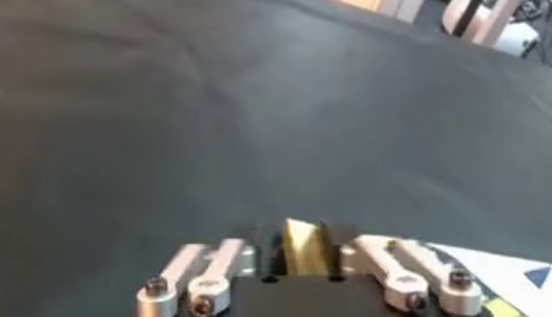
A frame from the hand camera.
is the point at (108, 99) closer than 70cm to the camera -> yes
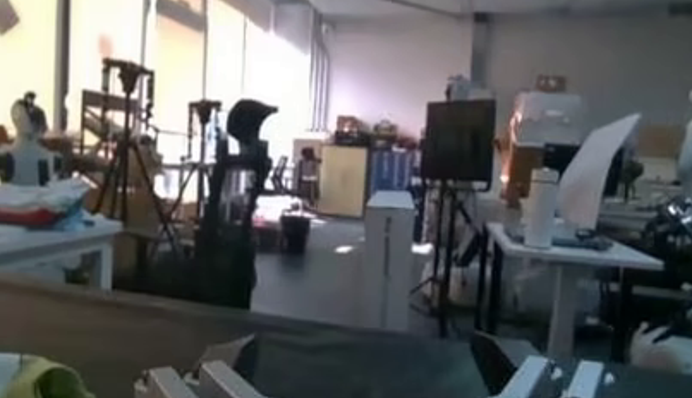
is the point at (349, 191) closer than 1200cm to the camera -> yes
